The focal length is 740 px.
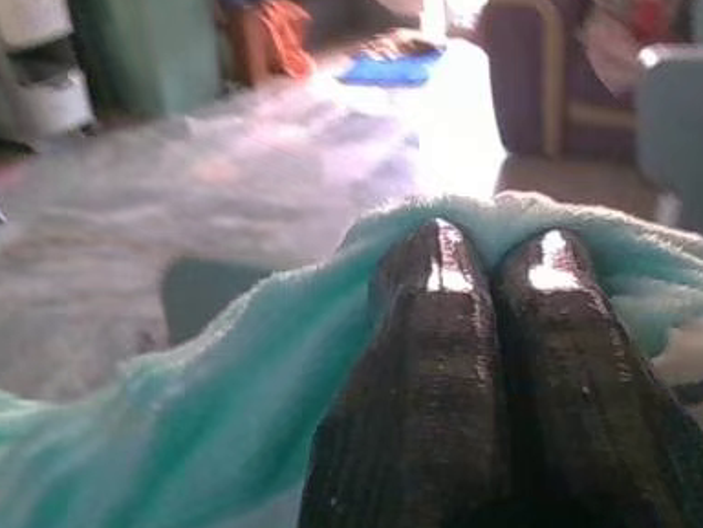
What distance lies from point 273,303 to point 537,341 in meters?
0.055

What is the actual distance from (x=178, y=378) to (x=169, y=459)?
0.013m

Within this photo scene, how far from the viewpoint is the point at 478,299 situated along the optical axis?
0.074 meters

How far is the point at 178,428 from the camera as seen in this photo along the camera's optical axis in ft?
0.372

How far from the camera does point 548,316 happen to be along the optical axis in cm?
7.2

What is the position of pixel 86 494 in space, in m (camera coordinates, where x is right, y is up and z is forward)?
(-0.039, -0.034, 0.117)

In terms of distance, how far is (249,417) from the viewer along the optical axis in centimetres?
10.9

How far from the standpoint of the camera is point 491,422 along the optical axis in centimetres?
6.0

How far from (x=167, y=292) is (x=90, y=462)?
49.1 centimetres

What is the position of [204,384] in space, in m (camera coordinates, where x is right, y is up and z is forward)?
(-0.022, -0.018, 0.115)

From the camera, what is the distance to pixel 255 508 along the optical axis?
10.5 centimetres

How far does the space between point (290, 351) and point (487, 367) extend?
5.0cm

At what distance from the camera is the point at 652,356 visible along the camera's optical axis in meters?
0.092

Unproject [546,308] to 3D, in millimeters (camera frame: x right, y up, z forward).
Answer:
(20, -5, 73)

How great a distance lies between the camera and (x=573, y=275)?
8.1 cm

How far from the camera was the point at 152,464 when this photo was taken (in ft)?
0.369
